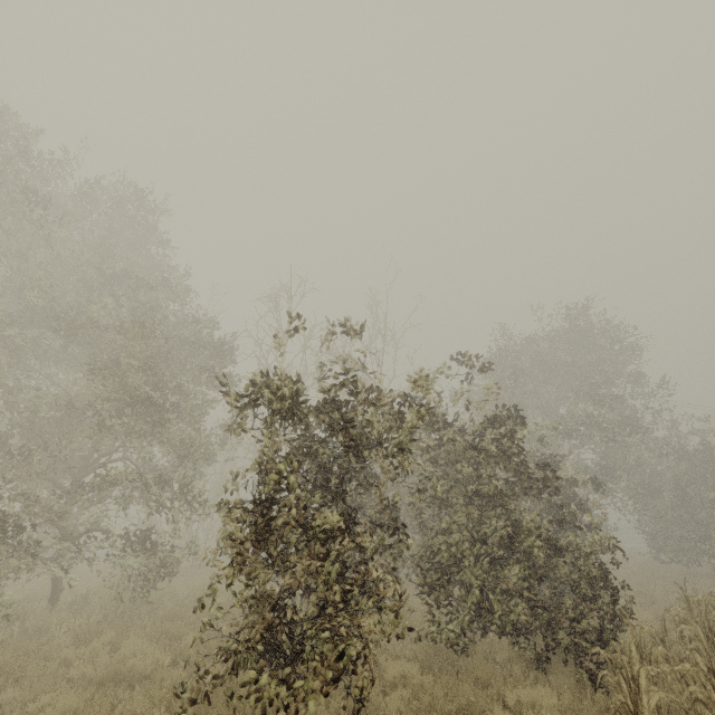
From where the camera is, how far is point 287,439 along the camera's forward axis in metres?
5.66

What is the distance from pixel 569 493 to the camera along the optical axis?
11.2m

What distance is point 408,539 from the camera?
221 inches

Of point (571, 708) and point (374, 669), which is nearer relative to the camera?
point (571, 708)

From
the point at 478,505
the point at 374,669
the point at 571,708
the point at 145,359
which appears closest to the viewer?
the point at 571,708

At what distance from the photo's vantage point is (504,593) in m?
8.11

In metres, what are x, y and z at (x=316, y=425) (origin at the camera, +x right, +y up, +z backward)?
(-0.66, -1.10, -5.80)

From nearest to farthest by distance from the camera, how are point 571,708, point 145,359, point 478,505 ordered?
1. point 571,708
2. point 478,505
3. point 145,359

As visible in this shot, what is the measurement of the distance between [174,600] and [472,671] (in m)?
10.1

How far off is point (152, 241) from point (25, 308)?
6207 millimetres

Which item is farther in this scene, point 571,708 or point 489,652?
point 489,652

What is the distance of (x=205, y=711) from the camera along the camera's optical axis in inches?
218

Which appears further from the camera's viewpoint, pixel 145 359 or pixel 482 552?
pixel 145 359

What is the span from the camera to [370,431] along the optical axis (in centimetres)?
554

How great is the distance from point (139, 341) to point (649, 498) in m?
26.3

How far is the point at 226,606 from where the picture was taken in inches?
435

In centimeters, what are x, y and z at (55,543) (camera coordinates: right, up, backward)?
(-830, -511, -982)

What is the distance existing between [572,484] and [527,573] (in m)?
4.97

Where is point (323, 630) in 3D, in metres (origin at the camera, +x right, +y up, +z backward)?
(-0.38, -3.08, -4.03)

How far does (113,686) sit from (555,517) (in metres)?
10.4

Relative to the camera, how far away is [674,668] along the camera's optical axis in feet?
14.6

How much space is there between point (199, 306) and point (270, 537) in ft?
41.4

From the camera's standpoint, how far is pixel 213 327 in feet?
46.5
